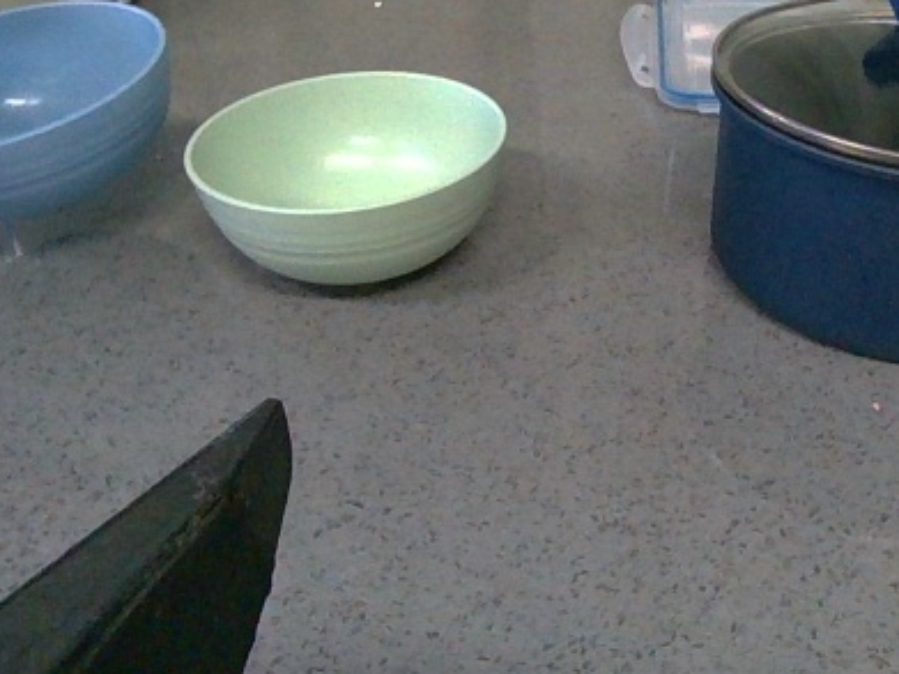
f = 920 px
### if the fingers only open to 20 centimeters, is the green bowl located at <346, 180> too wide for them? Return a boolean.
false

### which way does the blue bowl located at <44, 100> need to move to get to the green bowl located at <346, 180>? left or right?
right

